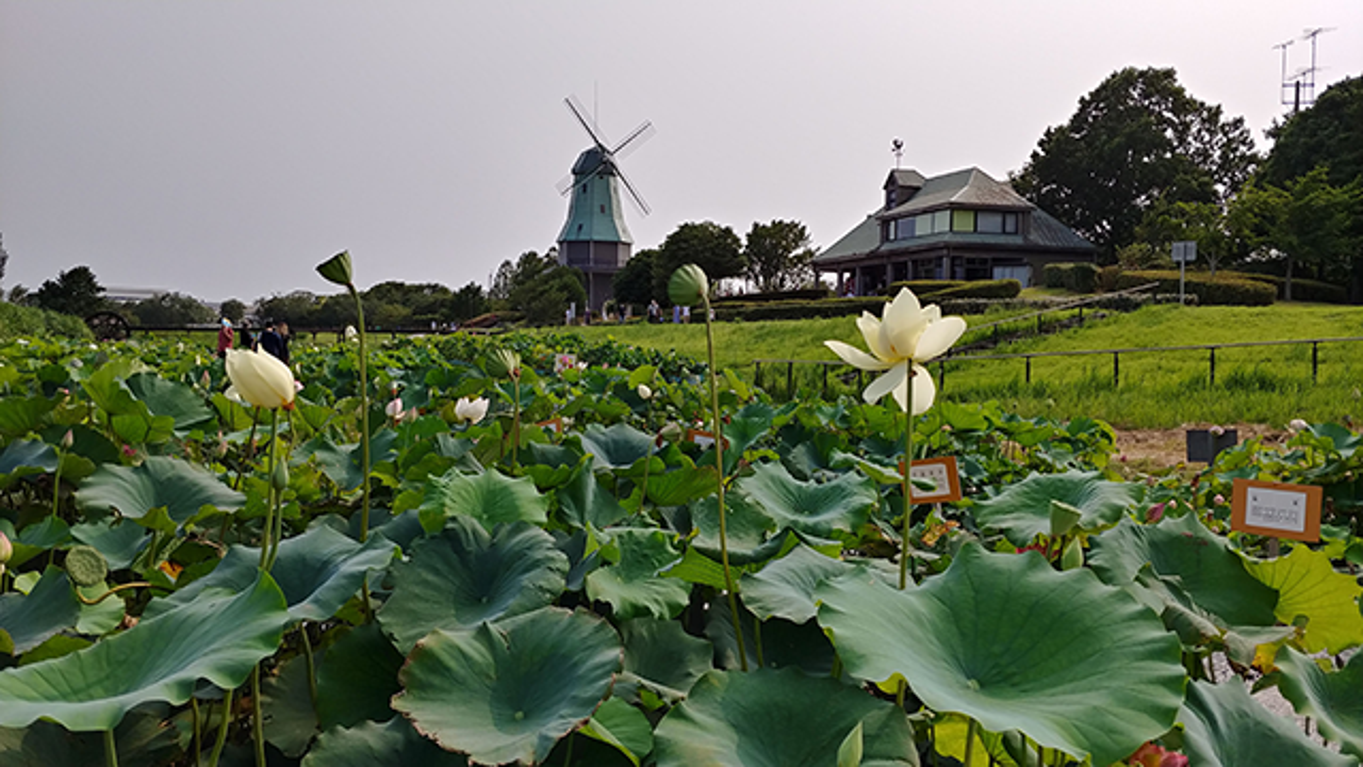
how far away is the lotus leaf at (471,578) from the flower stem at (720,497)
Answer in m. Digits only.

0.51

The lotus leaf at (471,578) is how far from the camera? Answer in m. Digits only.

2.11

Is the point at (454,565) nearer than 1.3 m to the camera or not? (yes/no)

no

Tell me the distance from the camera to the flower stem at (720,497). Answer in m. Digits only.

2.07

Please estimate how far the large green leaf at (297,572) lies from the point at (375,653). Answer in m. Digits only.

0.22

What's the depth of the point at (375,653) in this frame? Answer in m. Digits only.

2.07

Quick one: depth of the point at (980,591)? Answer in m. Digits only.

2.05

